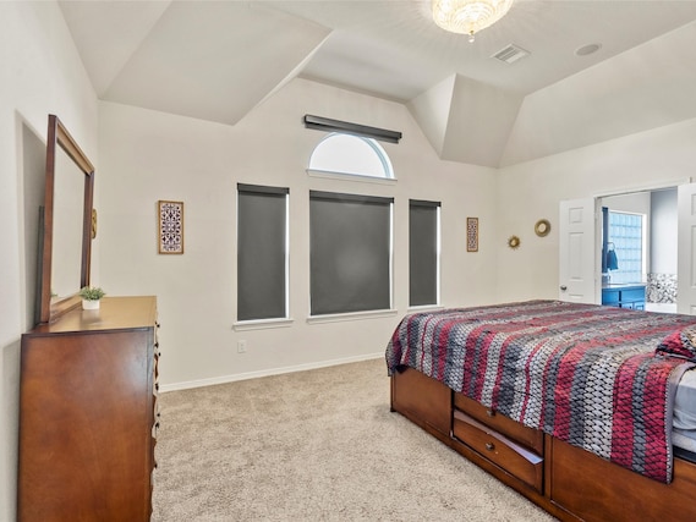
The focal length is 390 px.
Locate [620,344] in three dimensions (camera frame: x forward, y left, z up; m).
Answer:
(1.94, -1.39, -0.42)

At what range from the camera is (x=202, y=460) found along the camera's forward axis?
2.38 meters

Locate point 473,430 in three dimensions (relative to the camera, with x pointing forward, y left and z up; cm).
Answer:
(226, -74, -100)

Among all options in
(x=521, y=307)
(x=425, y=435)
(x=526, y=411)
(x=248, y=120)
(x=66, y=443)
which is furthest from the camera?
(x=248, y=120)

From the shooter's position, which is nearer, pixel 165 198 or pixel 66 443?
pixel 66 443

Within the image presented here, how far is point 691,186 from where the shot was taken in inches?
138

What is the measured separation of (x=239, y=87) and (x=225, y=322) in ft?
7.18

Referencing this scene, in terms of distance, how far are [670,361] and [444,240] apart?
12.0ft

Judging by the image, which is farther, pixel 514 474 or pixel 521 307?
pixel 521 307

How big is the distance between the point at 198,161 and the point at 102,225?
1003 millimetres

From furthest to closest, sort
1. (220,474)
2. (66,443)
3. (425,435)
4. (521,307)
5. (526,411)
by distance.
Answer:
1. (521,307)
2. (425,435)
3. (220,474)
4. (526,411)
5. (66,443)

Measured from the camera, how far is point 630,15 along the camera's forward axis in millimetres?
2915

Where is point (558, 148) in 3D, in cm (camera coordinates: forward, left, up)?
(478, -263, 141)

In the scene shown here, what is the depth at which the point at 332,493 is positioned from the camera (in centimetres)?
204

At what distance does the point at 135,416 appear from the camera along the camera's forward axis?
1.46 meters

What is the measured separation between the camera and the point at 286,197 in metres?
4.17

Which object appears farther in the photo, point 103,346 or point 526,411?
point 526,411

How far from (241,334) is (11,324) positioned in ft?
8.55

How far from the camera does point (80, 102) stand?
262 cm

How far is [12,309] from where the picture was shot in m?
1.41

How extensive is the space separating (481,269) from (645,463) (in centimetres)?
418

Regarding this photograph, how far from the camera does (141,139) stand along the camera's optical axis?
11.5ft

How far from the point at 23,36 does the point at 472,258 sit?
4991mm
